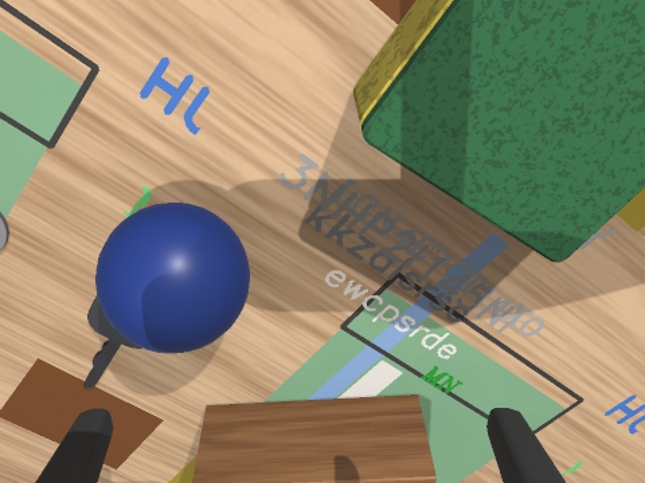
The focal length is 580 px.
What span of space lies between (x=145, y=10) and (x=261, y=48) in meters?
0.033

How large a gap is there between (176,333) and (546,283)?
0.130m

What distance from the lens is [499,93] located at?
0.444 ft

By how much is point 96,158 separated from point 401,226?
100mm

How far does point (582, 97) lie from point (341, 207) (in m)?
0.079

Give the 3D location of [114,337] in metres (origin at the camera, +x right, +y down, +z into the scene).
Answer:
(-0.077, 0.036, 0.212)

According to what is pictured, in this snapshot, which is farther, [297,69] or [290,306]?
[290,306]

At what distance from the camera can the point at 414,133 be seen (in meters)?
0.140

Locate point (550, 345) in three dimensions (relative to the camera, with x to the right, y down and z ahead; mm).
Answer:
(86, 39, 224)

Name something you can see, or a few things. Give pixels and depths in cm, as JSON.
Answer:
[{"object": "ball", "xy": [172, 278], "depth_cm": 15.3}, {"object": "sponge", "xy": [546, 105], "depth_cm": 13.7}, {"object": "block", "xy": [316, 442], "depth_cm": 21.8}]

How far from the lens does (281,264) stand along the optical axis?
0.202 meters

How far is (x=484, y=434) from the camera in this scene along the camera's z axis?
0.820 feet

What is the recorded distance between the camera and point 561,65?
0.133 meters

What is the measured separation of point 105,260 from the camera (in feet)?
0.523

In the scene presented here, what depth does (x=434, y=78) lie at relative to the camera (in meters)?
0.133

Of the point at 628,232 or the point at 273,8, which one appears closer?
the point at 273,8

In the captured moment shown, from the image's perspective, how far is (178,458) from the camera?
254 mm
